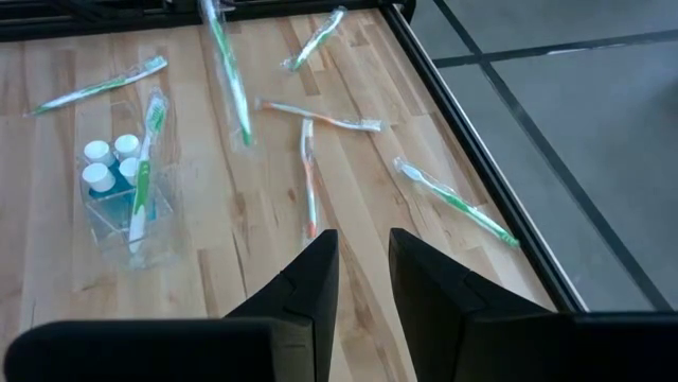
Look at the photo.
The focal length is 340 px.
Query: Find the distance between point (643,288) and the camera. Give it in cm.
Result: 140cm
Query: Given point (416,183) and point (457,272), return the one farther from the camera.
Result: point (416,183)
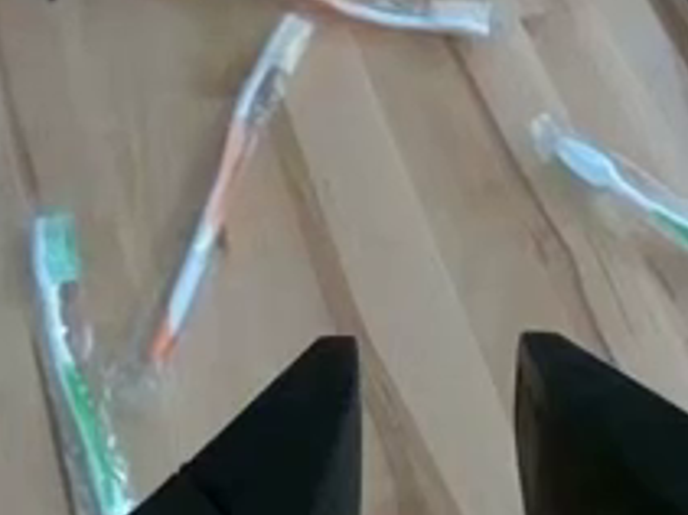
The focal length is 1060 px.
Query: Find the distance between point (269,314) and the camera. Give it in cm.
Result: 45cm
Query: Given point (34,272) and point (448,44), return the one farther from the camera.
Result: point (448,44)
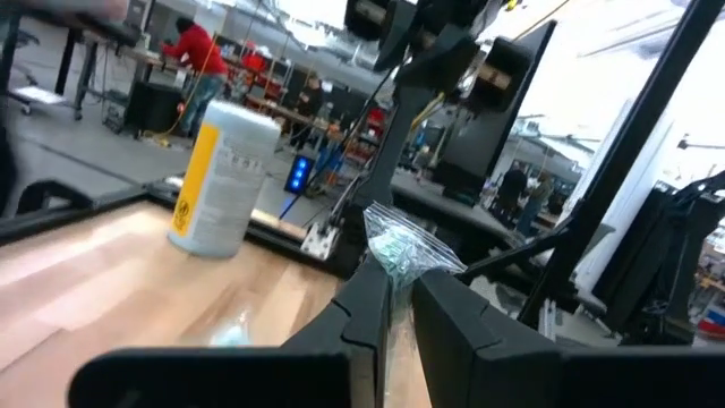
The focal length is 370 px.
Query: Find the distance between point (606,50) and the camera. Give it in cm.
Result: 438cm
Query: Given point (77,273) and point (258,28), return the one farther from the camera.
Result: point (258,28)
